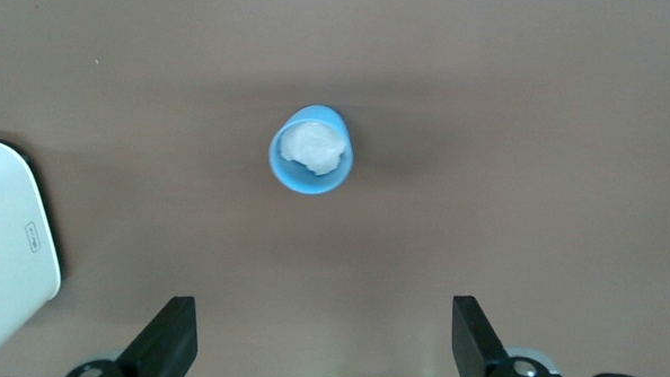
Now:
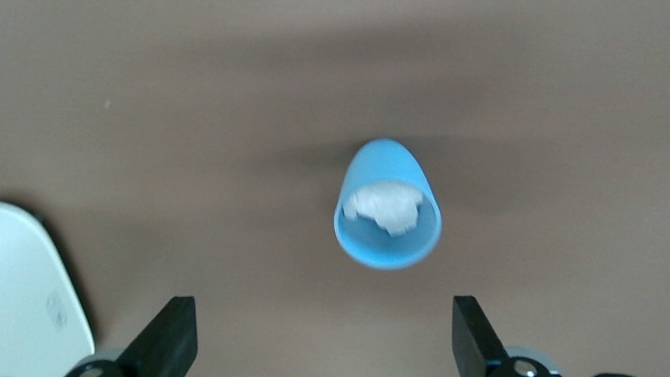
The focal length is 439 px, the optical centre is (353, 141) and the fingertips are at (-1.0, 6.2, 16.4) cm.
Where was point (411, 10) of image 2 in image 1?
[343, 4]
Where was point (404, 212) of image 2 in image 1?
[329, 160]
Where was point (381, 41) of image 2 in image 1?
[321, 26]
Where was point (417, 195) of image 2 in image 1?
[341, 147]
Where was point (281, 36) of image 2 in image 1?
[243, 17]
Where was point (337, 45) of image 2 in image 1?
[287, 27]
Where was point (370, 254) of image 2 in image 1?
[297, 184]
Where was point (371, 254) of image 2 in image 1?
[298, 184]
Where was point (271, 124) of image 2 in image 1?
[231, 87]
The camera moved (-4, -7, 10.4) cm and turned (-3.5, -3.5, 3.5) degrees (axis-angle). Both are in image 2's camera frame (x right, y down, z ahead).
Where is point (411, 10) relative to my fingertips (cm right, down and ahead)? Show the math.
In image 1: (343, 4)
Lens distortion: small
Corrected for the turn = (343, 4) rotated by (3.5, 3.5, -3.5) degrees = (361, -26)
Shift in x = 361 - 411 = -50 px
Pixels from centre = 361 - 353 = 8 px
Depth = (focal length · move right - pixels from centre · move ahead) / shift = (439 · (-4) - 8 · 10.4) / (-50) = (-1756 - 83.2) / (-50) = -1839.2 / (-50) = 36.8 cm
Right of the camera = (x - centre x) · depth / focal length = (411 - 353) · 36.8 / 439 = 4.9 cm
Down from the camera = (y - centre y) · depth / focal length = (10 - 141) · 36.8 / 439 = -11.0 cm
Offset = (right, down, depth) - fingertips = (4.9, -11.0, 36.8) - (-1.0, 6.2, 16.4) = (5.9, -17.2, 20.4) cm
If I closed now, would that point be between the fingertips? no
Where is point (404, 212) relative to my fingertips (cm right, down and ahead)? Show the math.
In image 1: (329, 160)
Lens distortion: small
Corrected for the turn = (329, 160) rotated by (3.5, 3.5, -3.5) degrees = (356, 134)
Shift in y = 134 - 212 = -78 px
Pixels from centre = 134 - 141 = -7 px
Depth = (focal length · move down - pixels from centre · move ahead) / shift = (439 · (-7) - (-7) · 10.4) / (-78) = (-3073 - (-72.8)) / (-78) = -3000.2 / (-78) = 38.5 cm
Right of the camera = (x - centre x) · depth / focal length = (404 - 353) · 38.5 / 439 = 4.5 cm
Down from the camera = (y - centre y) · depth / focal length = (212 - 141) · 38.5 / 439 = 6.2 cm
Offset = (right, down, depth) - fingertips = (4.5, 6.2, 38.5) - (-1.0, 6.2, 16.4) = (5.5, 0.0, 22.1) cm
If I closed now, would that point be between the fingertips? no
